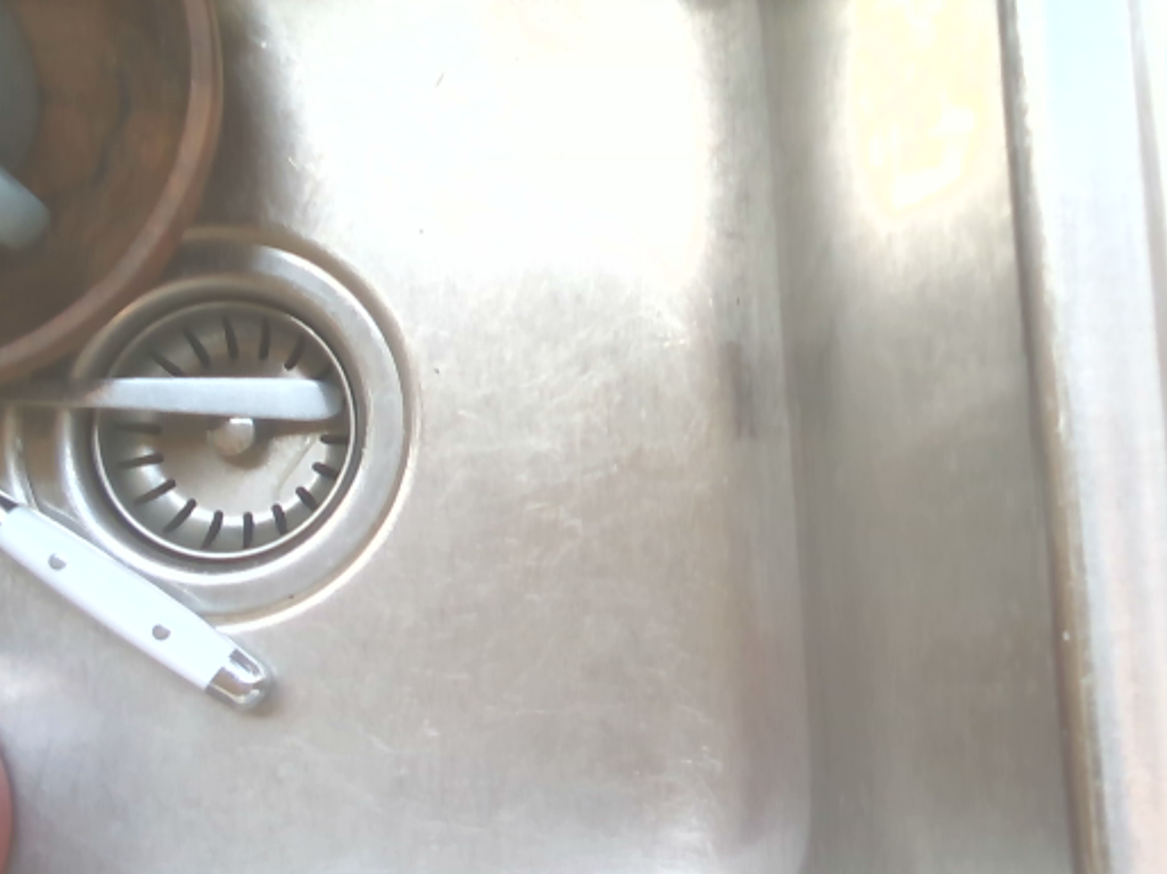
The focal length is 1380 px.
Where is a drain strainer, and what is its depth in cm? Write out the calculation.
Location: (228, 490)
Edge pixels: (94, 430), (356, 430)
Size in the image = 356 - 94 = 262 px
True size ~ 7.6 cm
Distance = focal length * true size / size in the image = 1380 * 7.6 / 262 = 40.0 cm
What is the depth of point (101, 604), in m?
0.387
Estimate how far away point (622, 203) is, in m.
0.407
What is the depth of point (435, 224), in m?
0.406
